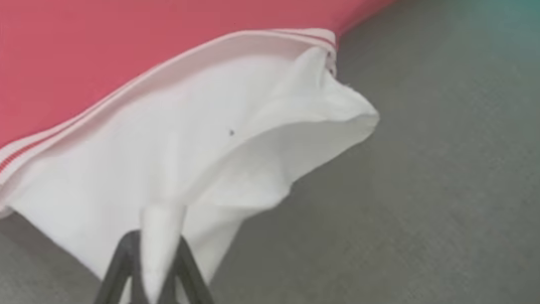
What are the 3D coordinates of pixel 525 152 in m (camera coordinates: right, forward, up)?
(0.141, 0.317, -0.002)

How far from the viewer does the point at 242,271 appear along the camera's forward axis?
0.201m

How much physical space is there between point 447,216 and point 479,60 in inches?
5.08

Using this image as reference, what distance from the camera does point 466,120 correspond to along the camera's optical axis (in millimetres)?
310

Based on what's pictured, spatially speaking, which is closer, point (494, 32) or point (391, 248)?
point (391, 248)

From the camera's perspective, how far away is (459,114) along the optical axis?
1.019 ft

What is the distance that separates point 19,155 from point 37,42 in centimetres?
8.8

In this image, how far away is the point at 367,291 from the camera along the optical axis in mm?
221

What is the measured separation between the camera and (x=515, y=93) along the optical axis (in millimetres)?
344

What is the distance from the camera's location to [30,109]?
0.194 metres

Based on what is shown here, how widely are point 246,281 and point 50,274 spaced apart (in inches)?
3.09

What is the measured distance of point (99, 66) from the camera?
0.220 m

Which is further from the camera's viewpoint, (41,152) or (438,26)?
(438,26)

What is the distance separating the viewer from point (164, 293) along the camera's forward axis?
0.079m

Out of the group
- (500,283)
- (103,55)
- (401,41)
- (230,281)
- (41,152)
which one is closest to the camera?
(41,152)

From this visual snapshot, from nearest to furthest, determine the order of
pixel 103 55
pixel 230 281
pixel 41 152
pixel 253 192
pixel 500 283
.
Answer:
pixel 253 192, pixel 41 152, pixel 230 281, pixel 103 55, pixel 500 283

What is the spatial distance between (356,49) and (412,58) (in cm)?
3.7

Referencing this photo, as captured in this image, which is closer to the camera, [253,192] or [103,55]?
[253,192]

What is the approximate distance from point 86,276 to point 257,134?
0.088 m

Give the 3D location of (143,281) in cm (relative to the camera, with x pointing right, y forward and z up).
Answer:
(-2.1, 8.0, -2.2)

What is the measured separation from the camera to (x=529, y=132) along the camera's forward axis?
1.077 ft

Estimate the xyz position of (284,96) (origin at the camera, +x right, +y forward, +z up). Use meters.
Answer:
(0.004, 0.174, 0.018)

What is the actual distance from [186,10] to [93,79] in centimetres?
7.5
